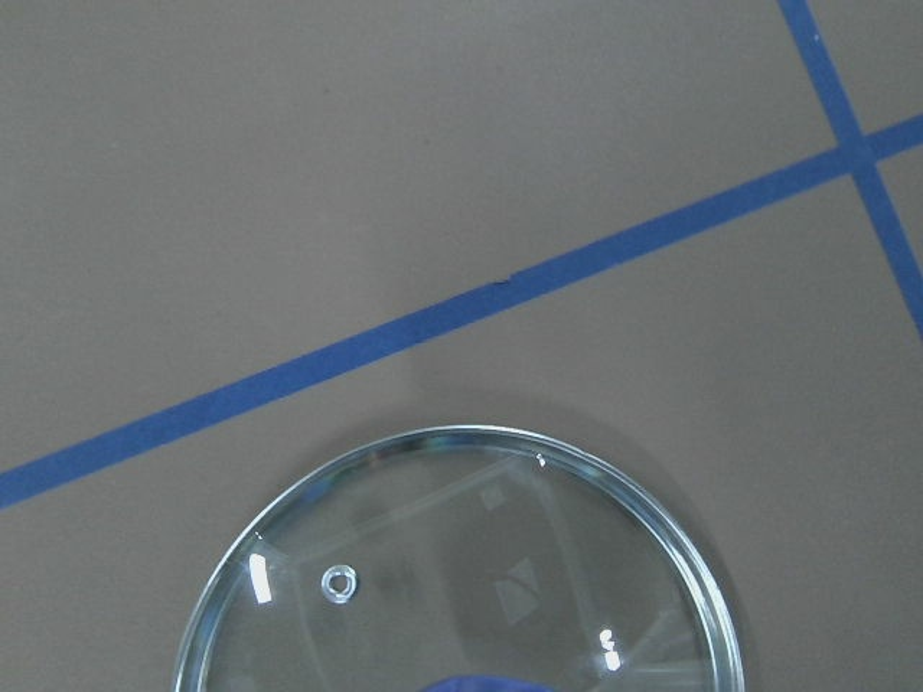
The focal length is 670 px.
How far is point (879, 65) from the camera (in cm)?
24.0
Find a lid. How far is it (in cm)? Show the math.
Position in the image: (459, 558)
Edges: (224, 558), (701, 558)
Size in pixels = 701 - 224 = 477 px
True size ≈ 15.3 cm
Depth = focal length × true size / size in pixels = 670 × 15.3 / 477 = 21.5 cm
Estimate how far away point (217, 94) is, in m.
0.22
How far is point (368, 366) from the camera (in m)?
0.22
